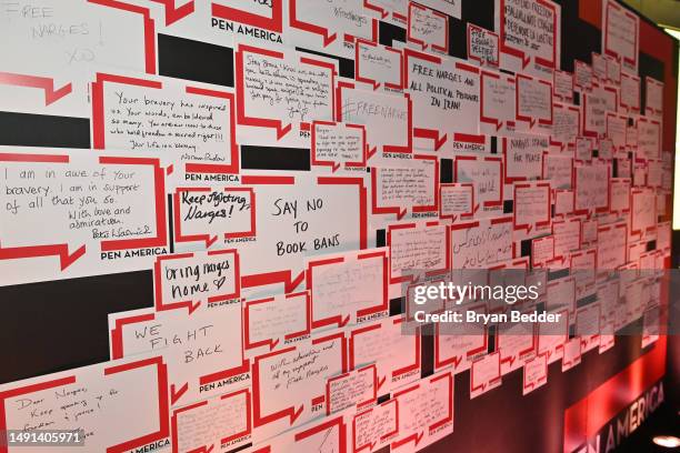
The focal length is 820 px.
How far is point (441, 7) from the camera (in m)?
1.87
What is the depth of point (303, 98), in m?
1.59
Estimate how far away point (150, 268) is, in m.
1.41
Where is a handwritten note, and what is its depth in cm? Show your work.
Position in the image: (188, 346)
Edges: (112, 329), (243, 360)
Apparent span = sqrt((243 - 112)**2 + (360 - 329)**2) = 135 px
Physical span ~ 24.0 cm
Depth = focal length * physical span / apparent span = 820 * 24.0 / 135 = 145.8 cm
